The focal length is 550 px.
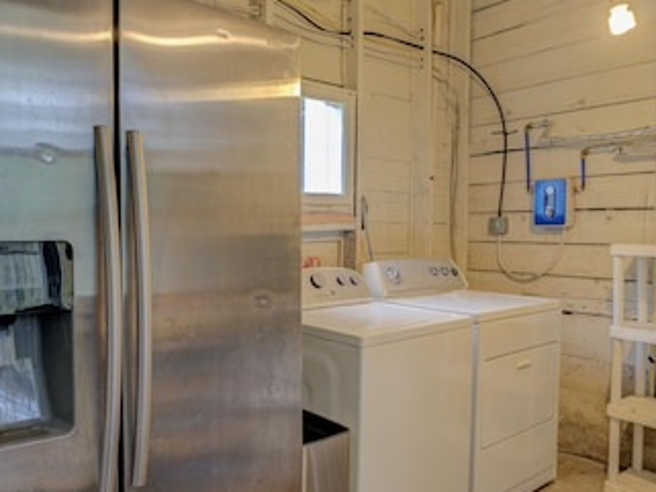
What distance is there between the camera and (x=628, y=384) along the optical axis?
2.98 metres

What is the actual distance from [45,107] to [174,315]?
0.51 m

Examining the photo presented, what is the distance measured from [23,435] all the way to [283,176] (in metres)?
0.84

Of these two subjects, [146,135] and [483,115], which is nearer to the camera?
[146,135]

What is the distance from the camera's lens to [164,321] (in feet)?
3.91

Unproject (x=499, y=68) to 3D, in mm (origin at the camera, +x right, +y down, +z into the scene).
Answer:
(966, -1037, 3365)

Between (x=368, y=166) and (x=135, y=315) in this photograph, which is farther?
(x=368, y=166)

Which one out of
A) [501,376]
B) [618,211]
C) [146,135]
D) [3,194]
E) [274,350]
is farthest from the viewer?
[618,211]

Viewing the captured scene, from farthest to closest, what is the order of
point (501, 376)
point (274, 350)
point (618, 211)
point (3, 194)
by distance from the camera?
point (618, 211) > point (501, 376) > point (274, 350) > point (3, 194)

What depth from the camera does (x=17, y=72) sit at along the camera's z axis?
0.98 meters

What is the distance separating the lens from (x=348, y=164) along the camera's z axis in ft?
9.37

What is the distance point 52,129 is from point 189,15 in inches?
17.0

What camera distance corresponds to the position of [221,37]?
1298 mm

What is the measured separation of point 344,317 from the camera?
2.14 meters

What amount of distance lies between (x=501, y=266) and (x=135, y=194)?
2673 millimetres

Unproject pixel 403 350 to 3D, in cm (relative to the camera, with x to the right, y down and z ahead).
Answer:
(24, 36, 196)

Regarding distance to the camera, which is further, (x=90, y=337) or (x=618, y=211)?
(x=618, y=211)

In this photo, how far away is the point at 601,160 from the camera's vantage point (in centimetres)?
300

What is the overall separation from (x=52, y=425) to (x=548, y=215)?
2.71 meters

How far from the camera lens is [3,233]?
969 mm

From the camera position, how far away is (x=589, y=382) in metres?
3.09

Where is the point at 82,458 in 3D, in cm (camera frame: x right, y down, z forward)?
(-51, 44, 109)

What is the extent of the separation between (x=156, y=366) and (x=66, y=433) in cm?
22
